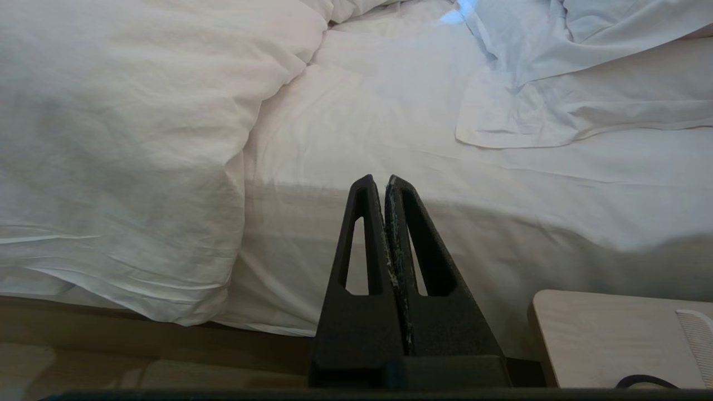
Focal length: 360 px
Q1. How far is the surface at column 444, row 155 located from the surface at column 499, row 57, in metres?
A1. 0.29 m.

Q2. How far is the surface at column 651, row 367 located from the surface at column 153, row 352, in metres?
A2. 0.94 m.

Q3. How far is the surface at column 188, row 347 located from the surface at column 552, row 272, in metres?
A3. 0.80 m.

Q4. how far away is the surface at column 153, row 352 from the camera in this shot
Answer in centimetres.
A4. 84 cm.

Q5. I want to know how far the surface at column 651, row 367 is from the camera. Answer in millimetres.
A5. 264 mm.

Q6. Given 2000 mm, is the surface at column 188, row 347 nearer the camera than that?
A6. Yep.

